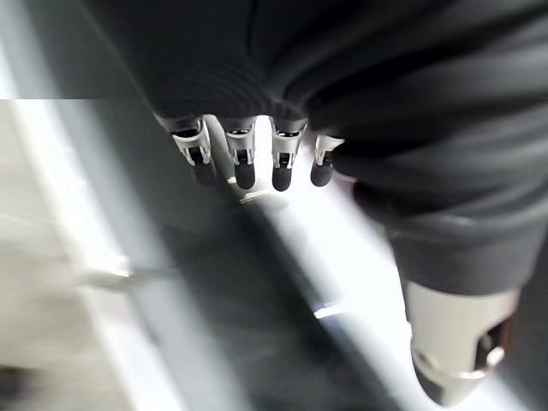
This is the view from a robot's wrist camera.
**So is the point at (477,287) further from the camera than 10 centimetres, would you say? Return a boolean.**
false

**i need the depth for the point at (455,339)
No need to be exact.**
around 8 centimetres

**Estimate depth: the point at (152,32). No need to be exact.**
around 6 centimetres

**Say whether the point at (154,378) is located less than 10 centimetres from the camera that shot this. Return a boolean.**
false

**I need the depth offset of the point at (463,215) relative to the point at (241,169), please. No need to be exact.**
around -13 centimetres

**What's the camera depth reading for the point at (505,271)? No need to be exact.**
around 6 centimetres

